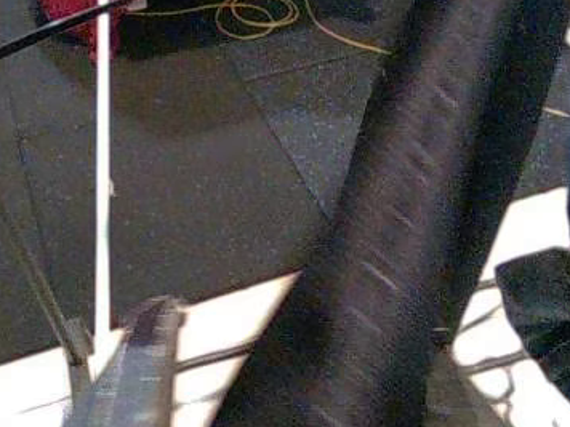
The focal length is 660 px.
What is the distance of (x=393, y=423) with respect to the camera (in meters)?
0.07

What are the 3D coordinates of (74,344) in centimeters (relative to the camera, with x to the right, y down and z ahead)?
(-25.0, 15.6, 74.6)

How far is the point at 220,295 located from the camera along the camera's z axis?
0.94 m

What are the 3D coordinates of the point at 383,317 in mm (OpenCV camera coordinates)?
(11, 12, 76)

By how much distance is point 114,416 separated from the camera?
0.08 meters

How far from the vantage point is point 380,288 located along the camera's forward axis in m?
0.08

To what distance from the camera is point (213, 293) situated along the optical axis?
937 millimetres

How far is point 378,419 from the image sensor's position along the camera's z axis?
0.07 metres

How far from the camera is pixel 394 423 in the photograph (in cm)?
7.3

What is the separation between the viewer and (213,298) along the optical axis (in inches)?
36.63

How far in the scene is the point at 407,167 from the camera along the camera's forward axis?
87 mm
